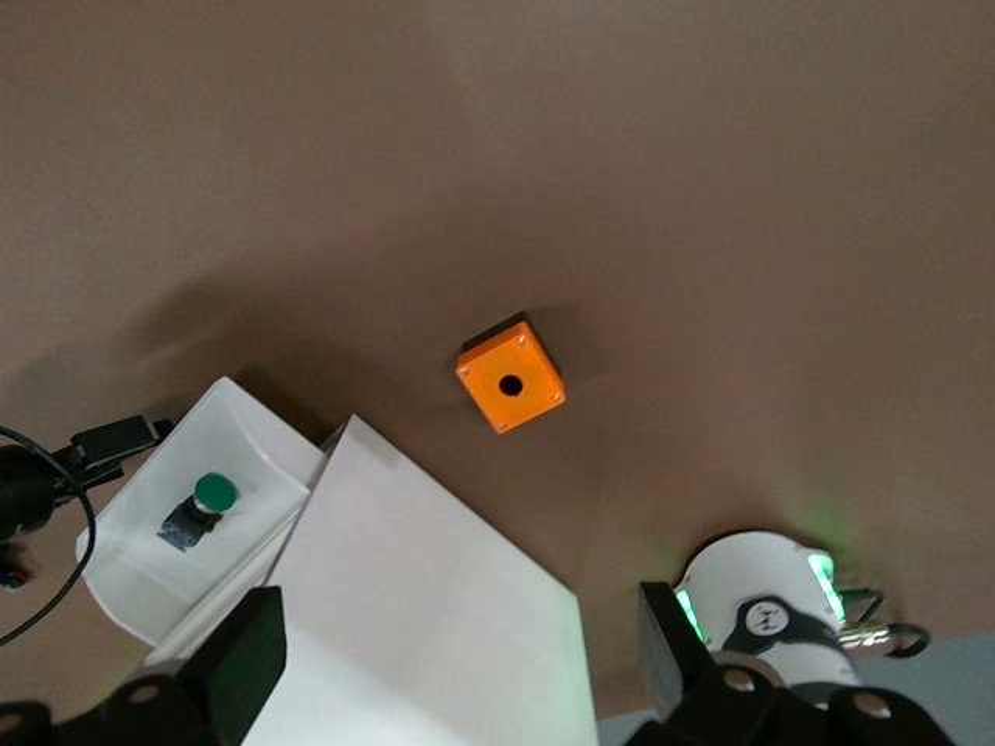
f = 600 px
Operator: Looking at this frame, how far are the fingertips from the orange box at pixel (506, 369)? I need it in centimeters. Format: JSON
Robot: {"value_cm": 38.1}
